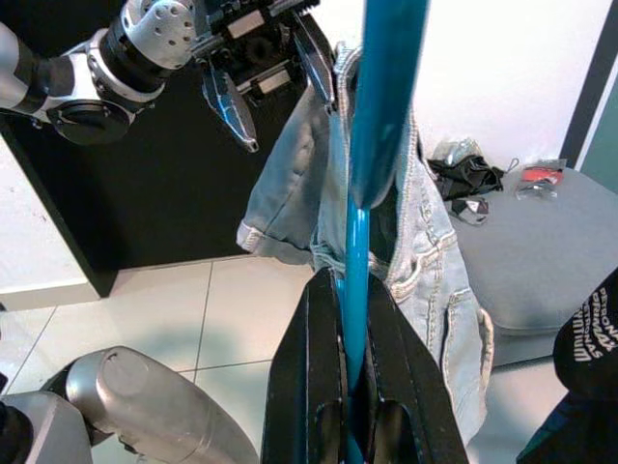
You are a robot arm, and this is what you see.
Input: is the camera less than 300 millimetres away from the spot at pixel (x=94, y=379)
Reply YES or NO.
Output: NO
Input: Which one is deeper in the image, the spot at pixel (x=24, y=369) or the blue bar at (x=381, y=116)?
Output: The spot at pixel (x=24, y=369) sits farther back.
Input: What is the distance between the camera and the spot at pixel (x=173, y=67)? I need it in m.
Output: 0.32 metres, roughly.
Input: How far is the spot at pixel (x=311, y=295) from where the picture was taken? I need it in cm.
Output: About 9 centimetres.
